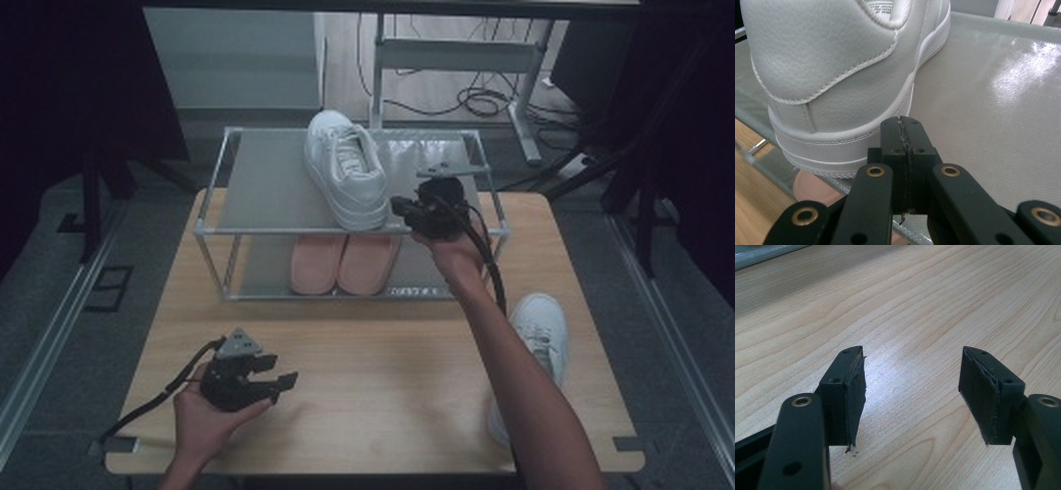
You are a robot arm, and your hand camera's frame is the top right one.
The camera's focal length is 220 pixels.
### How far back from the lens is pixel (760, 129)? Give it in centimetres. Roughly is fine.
16

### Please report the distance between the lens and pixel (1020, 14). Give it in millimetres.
2144

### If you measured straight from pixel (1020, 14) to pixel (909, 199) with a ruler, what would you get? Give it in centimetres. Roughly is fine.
257

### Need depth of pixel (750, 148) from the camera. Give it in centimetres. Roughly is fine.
37

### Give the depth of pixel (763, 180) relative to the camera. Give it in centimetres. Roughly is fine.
34

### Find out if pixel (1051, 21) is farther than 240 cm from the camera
no

